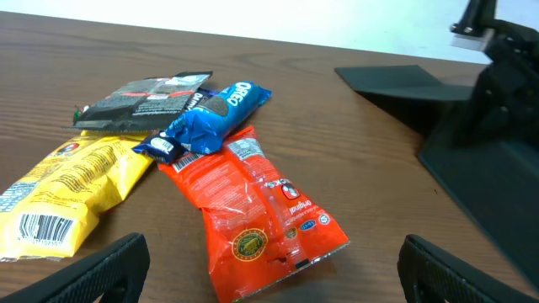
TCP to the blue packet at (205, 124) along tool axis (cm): 16.6
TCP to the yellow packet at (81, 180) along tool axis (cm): 11.4
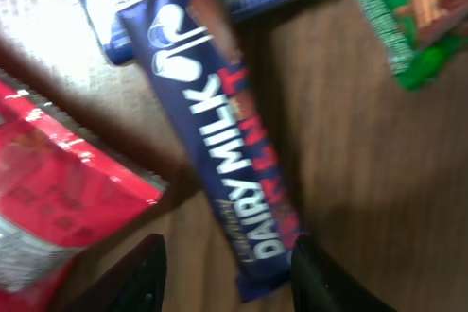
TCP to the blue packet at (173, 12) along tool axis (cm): 1.9
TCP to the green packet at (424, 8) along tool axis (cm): 3.4
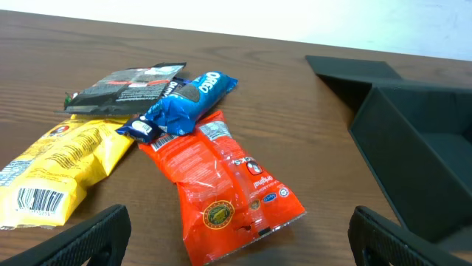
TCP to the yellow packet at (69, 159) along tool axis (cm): 11.2
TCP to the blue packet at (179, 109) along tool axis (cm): 16.6
